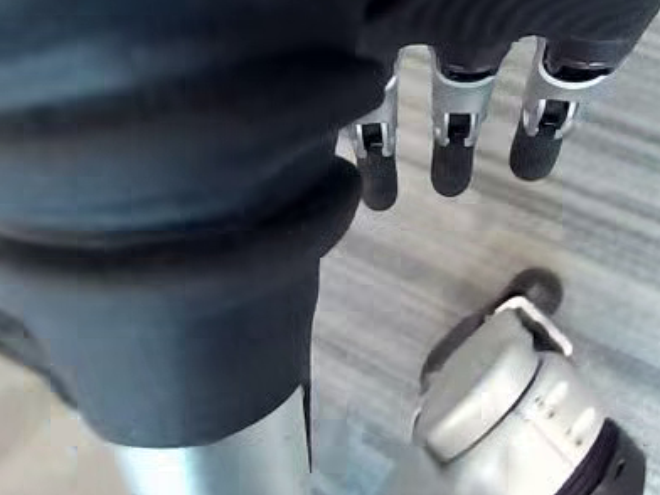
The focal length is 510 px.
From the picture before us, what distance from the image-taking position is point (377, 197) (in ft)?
0.585

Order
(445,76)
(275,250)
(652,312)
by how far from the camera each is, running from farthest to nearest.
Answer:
1. (652,312)
2. (445,76)
3. (275,250)

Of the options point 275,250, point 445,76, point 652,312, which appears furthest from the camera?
point 652,312

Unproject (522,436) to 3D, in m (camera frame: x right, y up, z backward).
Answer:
(0.095, -0.093, -0.246)

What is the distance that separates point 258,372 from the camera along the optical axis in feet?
0.218

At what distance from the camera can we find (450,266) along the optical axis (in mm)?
576

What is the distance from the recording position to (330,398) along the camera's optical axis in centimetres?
62.1

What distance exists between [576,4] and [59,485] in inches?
19.31

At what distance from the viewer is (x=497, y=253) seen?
55.7cm

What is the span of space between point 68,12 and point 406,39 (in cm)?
5.0

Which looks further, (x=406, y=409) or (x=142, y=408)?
(x=406, y=409)

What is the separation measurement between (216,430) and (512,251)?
0.532 meters

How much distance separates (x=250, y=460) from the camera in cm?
7.2

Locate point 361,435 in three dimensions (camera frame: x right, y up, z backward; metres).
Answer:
(0.038, -0.219, -0.604)

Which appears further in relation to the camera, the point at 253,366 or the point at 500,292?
the point at 500,292

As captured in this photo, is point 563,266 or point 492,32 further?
point 563,266

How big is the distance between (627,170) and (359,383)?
0.384m

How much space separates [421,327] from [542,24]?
0.527m

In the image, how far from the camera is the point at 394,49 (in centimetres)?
7.9

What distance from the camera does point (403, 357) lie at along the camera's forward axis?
591 mm

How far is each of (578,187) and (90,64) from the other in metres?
0.567

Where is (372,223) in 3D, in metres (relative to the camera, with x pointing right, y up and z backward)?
(0.053, 0.030, -0.613)

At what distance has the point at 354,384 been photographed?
0.610m
